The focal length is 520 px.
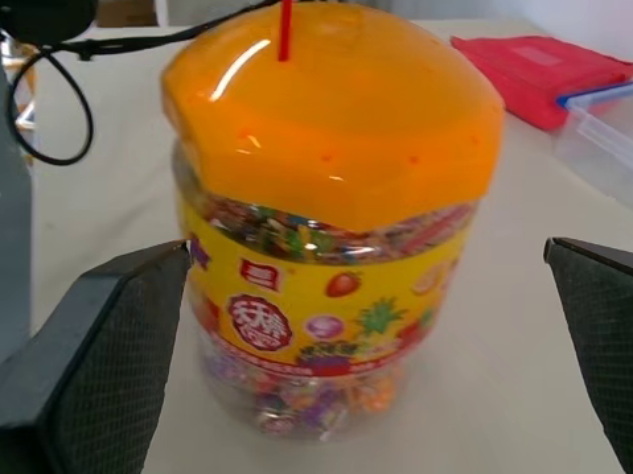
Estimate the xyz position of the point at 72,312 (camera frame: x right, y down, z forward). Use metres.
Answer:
(-0.032, 0.010, 0.070)

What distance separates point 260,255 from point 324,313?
0.04 metres

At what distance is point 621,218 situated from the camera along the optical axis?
1.525ft

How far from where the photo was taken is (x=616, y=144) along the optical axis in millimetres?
478

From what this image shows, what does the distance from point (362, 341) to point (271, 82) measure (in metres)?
0.11

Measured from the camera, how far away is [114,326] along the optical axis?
70mm

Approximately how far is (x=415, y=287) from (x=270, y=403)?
0.348 feet

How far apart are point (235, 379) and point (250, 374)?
1.6cm

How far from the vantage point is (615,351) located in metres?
0.08

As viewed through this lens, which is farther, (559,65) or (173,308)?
(559,65)

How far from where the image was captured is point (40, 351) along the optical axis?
0.210 feet

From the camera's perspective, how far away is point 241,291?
208mm

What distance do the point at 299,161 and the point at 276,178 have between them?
0.01 metres

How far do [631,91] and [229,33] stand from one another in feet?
1.82

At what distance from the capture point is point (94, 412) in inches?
2.55

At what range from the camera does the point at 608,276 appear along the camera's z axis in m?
0.08

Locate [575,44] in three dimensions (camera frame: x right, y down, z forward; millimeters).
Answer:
(408, -305, 778)

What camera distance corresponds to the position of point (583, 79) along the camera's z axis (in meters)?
0.62

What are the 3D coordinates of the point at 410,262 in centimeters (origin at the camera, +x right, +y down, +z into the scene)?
(3.5, 0.9, 19.4)

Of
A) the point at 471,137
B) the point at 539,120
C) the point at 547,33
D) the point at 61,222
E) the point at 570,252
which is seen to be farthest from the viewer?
the point at 547,33

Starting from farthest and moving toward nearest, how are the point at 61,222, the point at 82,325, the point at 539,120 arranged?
1. the point at 539,120
2. the point at 61,222
3. the point at 82,325

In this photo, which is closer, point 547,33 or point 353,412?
point 353,412

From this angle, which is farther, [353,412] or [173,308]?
[353,412]
